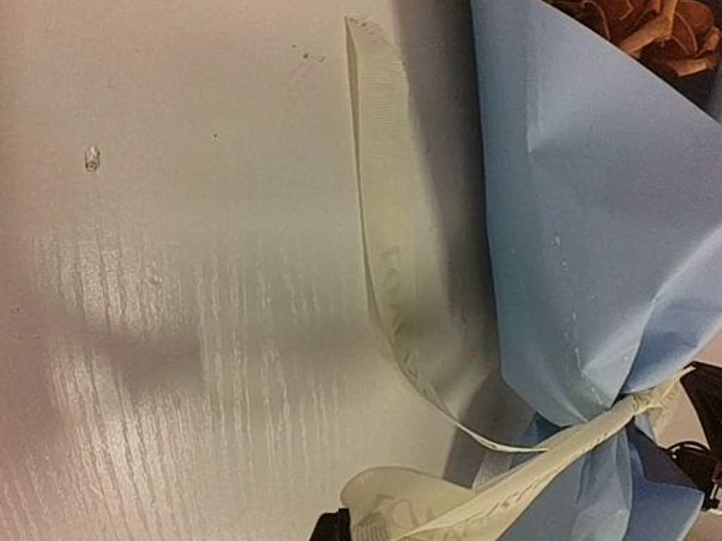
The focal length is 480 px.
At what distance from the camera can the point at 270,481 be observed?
141mm

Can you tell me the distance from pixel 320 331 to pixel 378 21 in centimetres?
9.7

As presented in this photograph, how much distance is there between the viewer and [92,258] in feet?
0.304

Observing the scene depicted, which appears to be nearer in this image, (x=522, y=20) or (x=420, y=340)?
(x=522, y=20)

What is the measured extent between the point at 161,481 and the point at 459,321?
13.1 cm

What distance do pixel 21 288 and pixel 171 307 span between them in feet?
0.120

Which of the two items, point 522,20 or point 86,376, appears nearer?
point 86,376

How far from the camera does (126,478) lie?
0.106 metres

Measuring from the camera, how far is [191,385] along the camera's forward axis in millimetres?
116

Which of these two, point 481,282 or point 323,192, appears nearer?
point 323,192

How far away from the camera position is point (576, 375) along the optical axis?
16.0cm

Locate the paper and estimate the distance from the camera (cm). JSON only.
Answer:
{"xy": [592, 209], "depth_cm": 13.9}

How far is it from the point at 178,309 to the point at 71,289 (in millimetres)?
27

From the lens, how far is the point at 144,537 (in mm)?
111

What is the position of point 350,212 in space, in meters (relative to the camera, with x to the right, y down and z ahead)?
(-0.003, -0.017, 0.142)

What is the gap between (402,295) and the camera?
167 mm

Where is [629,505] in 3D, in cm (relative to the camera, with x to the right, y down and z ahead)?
(11.5, 9.9, 16.5)

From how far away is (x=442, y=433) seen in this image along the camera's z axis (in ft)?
0.682
